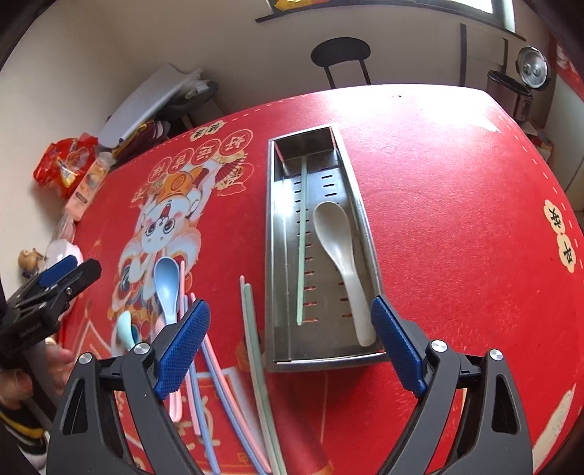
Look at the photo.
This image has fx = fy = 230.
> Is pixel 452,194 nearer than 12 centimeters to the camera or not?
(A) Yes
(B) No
B
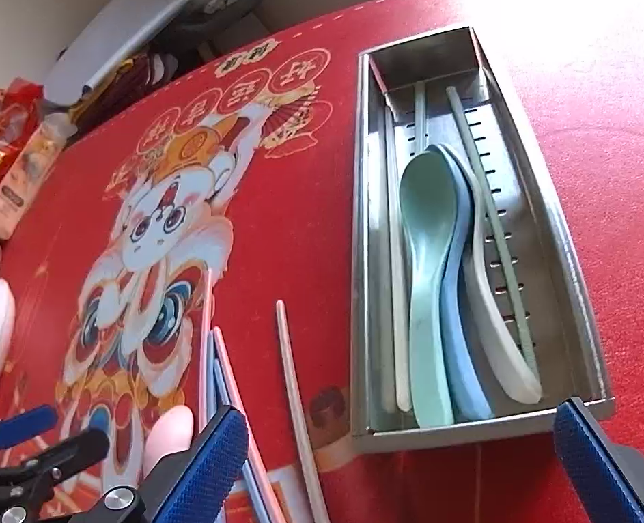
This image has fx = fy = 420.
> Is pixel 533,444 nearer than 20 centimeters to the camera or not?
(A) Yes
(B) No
A
